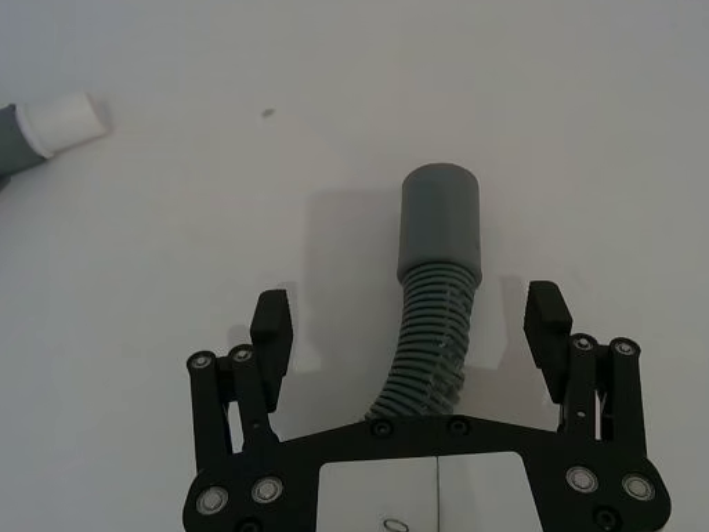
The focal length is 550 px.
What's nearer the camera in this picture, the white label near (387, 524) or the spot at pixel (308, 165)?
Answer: The white label near (387, 524).
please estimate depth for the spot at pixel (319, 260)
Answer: 21.0 centimeters.
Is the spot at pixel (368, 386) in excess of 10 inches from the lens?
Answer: No.
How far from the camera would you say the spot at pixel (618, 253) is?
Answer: 19.8 centimeters.
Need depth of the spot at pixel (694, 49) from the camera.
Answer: 24.0 centimeters.
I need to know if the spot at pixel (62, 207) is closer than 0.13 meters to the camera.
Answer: No.
